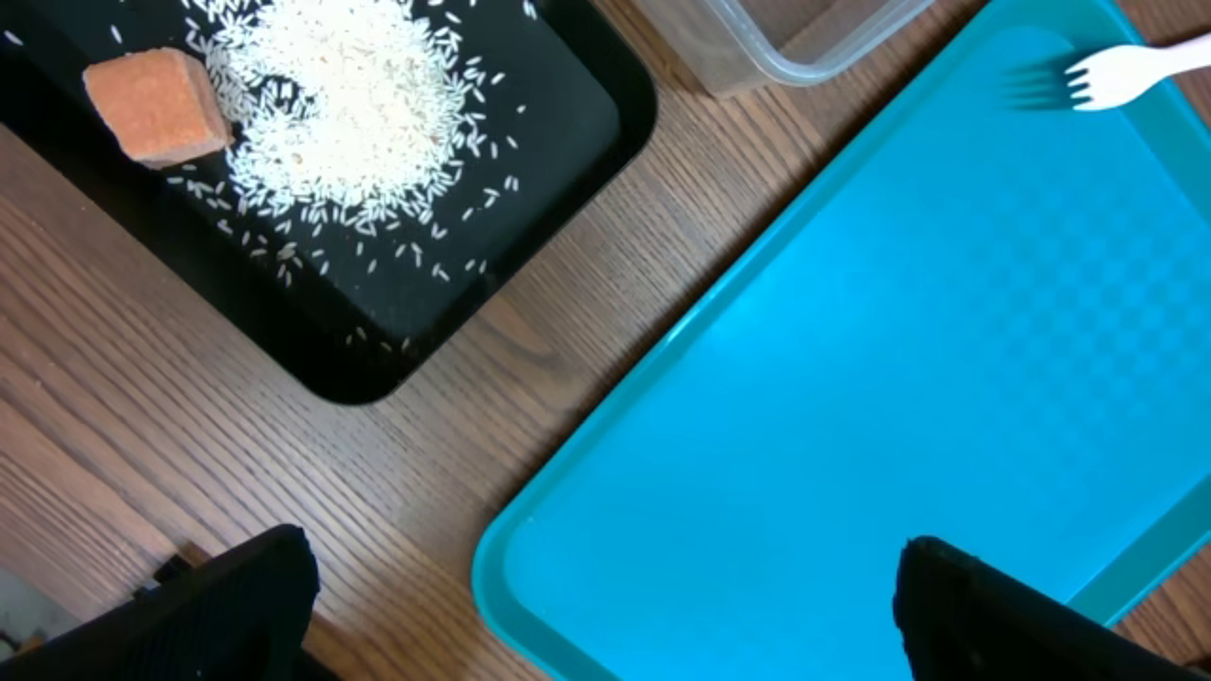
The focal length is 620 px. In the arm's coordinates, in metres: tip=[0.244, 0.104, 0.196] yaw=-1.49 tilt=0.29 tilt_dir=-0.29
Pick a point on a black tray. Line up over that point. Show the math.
Black tray: at (578, 78)
Where the gripper would land: (559, 334)
Gap right in the picture ≈ 0.009 m
Gap up in the picture ≈ 0.115 m
Picture right, in the arm's axes = (cos(yaw), sin(yaw)) = (cos(-1.49), sin(-1.49)) = (0.081, -0.997)
Picture up, in the arm's axes = (-sin(yaw), cos(yaw)) = (0.997, 0.081)
Move = gap right × picture right + gap up × picture up = 0.009 × (0.081, -0.997) + 0.115 × (0.997, 0.081) = (0.115, 0.000) m
New position = tip + move = (0.244, 0.104) + (0.115, 0.000) = (0.359, 0.104) m
Distance to move = √(0.115² + 0.000²) = 0.115 m
Lined up before the move (within 0.02 m)? 0.115 ≥ 0.02, so no
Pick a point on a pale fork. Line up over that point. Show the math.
Pale fork: at (1124, 69)
Where the gripper would land: (559, 334)
Gap right in the picture ≈ 0.251 m
Gap up in the picture ≈ 0.122 m
Picture right, in the arm's axes = (cos(yaw), sin(yaw)) = (cos(-1.49), sin(-1.49)) = (0.081, -0.997)
Picture up, in the arm's axes = (-sin(yaw), cos(yaw)) = (0.997, 0.081)
Move = gap right × picture right + gap up × picture up = 0.251 × (0.081, -0.997) + 0.122 × (0.997, 0.081) = (0.142, -0.240) m
New position = tip + move = (0.244, 0.104) + (0.142, -0.240) = (0.386, -0.136) m
Distance to move = √(0.142² + (-0.240)²) = 0.279 m
Lined up before the move (within 0.02 m)? 0.279 ≥ 0.02, so no
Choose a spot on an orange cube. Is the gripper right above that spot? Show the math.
Orange cube: at (148, 87)
Where the gripper would land: (559, 334)
Gap right in the picture ≈ -0.157 m
Gap up in the picture ≈ 0.102 m
Picture right, in the arm's axes = (cos(yaw), sin(yaw)) = (cos(-1.49), sin(-1.49)) = (0.081, -0.997)
Picture up, in the arm's axes = (-sin(yaw), cos(yaw)) = (0.997, 0.081)
Move = gap right × picture right + gap up × picture up = -0.157 × (0.081, -0.997) + 0.102 × (0.997, 0.081) = (0.089, 0.165) m
New position = tip + move = (0.244, 0.104) + (0.089, 0.165) = (0.333, 0.269) m
Distance to move = √(0.089² + 0.165²) = 0.187 m
Lined up (within 0.02 m)? 0.187 ≥ 0.02, so no
